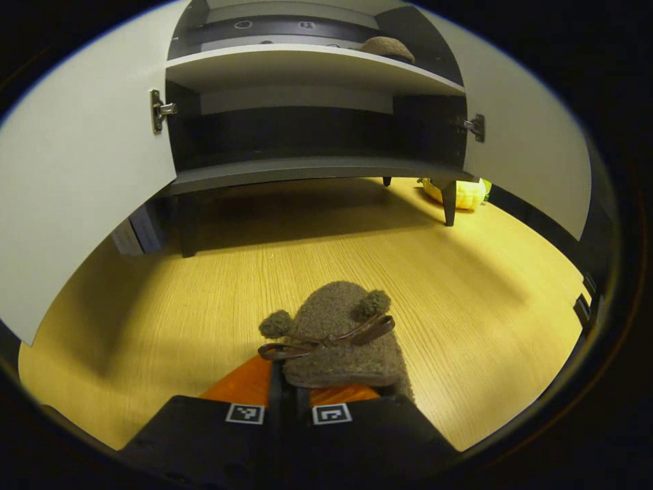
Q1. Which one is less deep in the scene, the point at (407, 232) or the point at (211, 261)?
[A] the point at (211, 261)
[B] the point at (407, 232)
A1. A

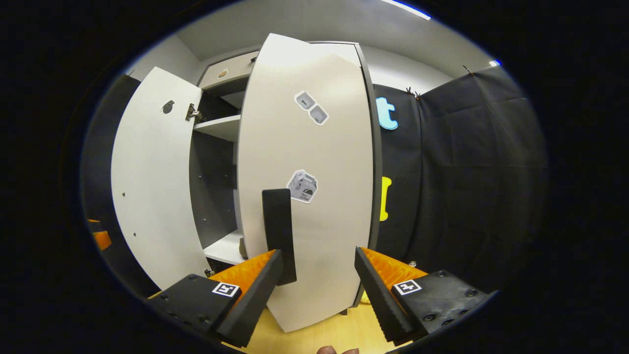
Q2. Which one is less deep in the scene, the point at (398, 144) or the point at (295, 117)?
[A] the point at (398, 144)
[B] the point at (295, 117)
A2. B

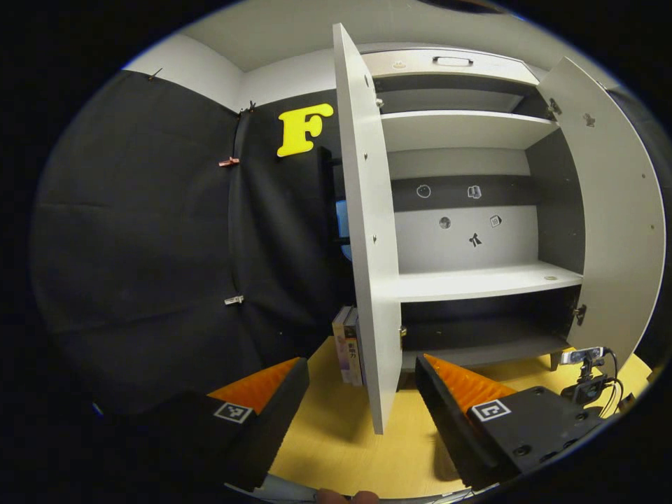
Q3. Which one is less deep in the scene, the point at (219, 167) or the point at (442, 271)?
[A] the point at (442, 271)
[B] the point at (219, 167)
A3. A

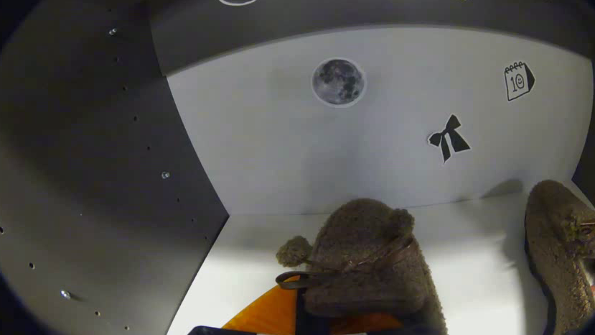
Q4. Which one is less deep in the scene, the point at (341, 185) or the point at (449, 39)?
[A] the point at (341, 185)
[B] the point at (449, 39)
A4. B

